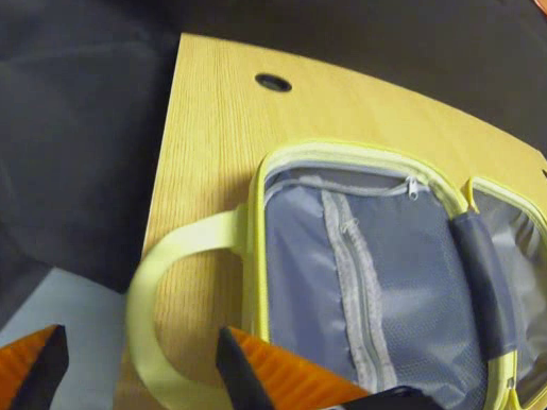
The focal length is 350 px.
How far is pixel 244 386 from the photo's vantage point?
10.4 cm

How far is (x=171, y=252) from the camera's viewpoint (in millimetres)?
180

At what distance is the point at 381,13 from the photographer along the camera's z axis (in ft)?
1.385

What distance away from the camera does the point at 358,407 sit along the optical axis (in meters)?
0.081

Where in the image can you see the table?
(209, 122)

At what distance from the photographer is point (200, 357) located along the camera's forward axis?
169mm

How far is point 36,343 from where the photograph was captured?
0.091 metres

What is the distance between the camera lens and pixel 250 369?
10.9 centimetres

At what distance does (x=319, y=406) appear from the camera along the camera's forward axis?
0.087 meters

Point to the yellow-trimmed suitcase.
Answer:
[369, 282]
